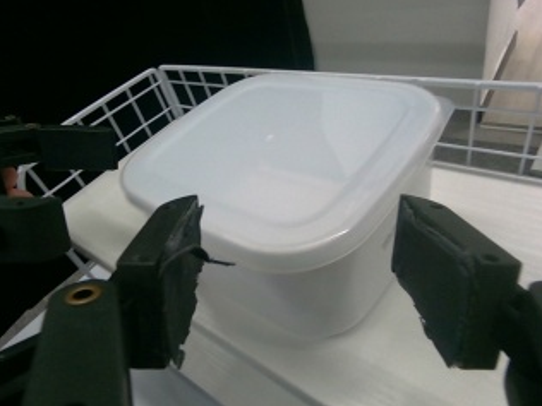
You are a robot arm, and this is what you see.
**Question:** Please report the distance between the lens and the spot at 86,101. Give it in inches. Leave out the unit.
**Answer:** 42.4

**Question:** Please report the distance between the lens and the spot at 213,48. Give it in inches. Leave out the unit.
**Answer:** 52.3

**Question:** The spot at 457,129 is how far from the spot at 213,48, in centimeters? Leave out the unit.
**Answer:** 107.3

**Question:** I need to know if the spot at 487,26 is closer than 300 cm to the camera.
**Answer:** Yes.

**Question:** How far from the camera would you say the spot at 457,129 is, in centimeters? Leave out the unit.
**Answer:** 161.0

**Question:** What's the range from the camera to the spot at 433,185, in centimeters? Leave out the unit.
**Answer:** 20.9

